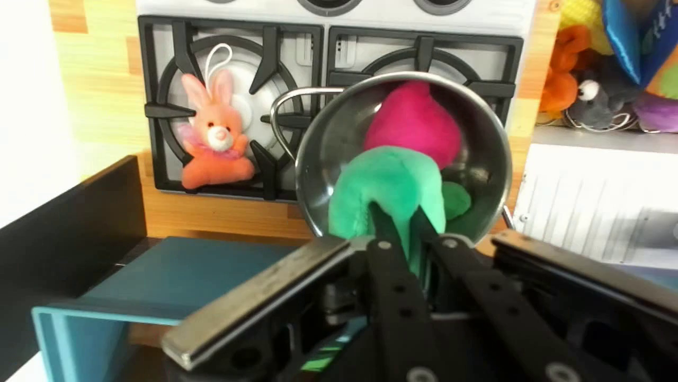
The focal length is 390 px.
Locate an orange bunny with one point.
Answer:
(215, 137)

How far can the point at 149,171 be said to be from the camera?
0.358m

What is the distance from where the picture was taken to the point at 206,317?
0.300ft

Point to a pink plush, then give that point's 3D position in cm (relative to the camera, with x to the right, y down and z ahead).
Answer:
(410, 124), at (4.4, -4.1, 23.8)

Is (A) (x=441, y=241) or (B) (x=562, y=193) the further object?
(B) (x=562, y=193)

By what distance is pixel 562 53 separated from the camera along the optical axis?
33.5cm

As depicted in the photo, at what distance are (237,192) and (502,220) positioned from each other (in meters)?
0.222

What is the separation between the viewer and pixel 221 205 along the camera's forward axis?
363 millimetres

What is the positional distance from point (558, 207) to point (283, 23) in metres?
0.266

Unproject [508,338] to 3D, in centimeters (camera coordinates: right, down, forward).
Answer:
(3.4, 3.0, 7.9)

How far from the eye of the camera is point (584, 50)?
14.10 inches

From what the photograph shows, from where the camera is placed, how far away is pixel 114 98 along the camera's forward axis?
0.337 meters

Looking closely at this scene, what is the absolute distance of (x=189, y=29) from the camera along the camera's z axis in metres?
0.292

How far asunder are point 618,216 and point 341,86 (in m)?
0.249

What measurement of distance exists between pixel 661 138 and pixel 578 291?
1.092ft

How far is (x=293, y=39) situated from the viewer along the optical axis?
29.4 cm

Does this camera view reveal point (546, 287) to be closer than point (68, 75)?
Yes

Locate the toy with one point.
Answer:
(390, 166)

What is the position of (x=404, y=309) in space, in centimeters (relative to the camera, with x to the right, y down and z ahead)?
(1.5, 2.7, 8.9)
